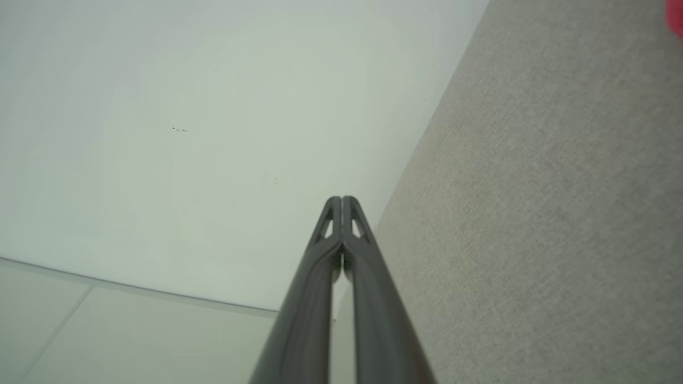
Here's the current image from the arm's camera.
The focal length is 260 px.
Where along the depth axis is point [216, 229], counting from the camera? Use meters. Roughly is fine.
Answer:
Approx. 0.82 m.
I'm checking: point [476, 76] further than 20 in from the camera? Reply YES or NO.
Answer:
NO.
